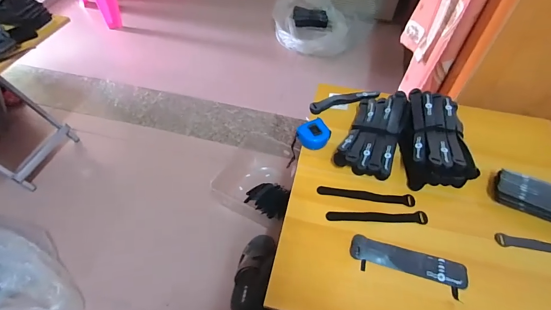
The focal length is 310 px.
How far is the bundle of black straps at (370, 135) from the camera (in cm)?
70.4
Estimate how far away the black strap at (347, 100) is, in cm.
81.3
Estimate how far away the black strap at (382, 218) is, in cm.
62.6
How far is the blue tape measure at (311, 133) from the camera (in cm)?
73.0
